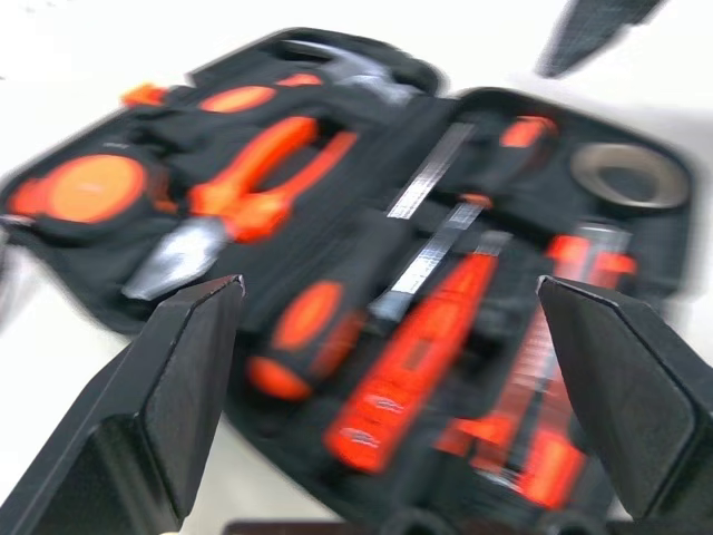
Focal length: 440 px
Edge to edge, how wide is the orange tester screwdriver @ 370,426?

2.4 centimeters

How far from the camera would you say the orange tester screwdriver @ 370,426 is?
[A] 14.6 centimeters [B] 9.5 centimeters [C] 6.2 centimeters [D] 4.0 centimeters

A

